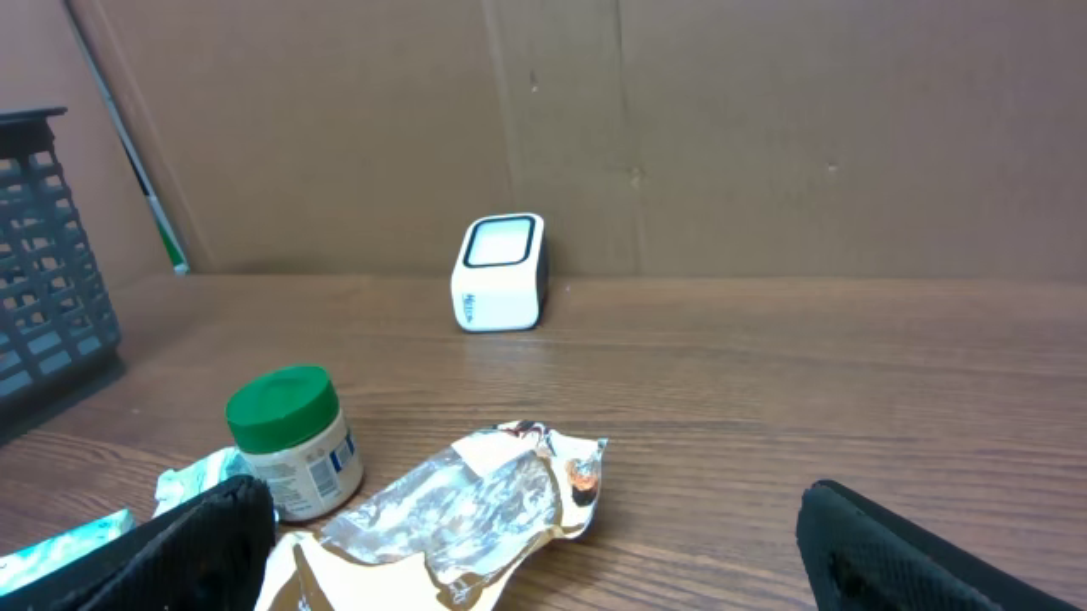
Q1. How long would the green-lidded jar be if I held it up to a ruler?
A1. Roughly 3.9in.

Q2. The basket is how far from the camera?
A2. Roughly 21.1in.

